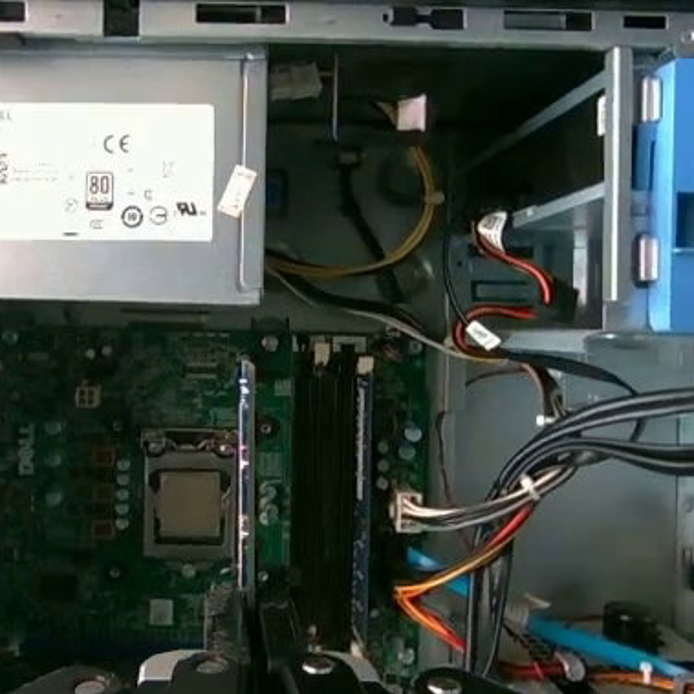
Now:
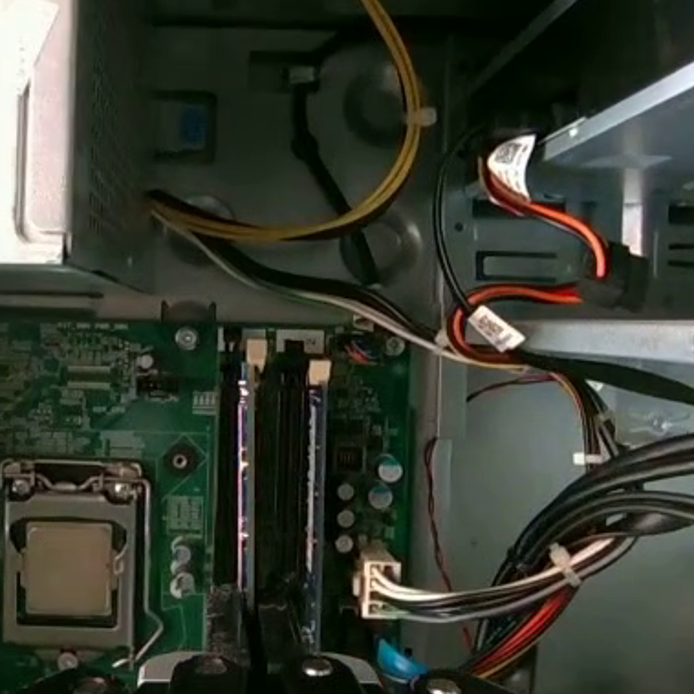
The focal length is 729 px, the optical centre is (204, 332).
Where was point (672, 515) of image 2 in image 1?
[598, 451]
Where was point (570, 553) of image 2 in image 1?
[533, 480]
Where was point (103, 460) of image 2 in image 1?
[212, 428]
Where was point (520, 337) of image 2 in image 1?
[498, 340]
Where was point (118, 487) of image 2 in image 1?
[223, 447]
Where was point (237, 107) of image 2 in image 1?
[302, 179]
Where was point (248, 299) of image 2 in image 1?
[311, 314]
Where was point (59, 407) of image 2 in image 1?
[180, 392]
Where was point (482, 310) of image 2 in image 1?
[474, 323]
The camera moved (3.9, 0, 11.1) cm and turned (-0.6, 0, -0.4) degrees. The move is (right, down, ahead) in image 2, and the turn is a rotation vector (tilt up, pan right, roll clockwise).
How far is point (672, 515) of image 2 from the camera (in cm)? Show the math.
Same point in image 1: (598, 451)
Lens distortion: too large to triangulate
Depth by eye ~ 18.6 cm
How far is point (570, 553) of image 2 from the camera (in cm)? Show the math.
Same point in image 1: (533, 480)
Lens distortion: small
With the camera's turn undone = (533, 480) rotated by (0.6, 0, 0.4) degrees = (531, 474)
Disparity in y = 474 - 553 = -79 px
Pixels from centre = 474 - 332 = 142 px
Depth = (focal length * move down - pixels from centre * move ahead) / disparity = (729 * 0 - 142 * 11.1) / (-79) = (0 - 1576.2) / (-79) = -1576.2 / (-79) = 20.0 cm
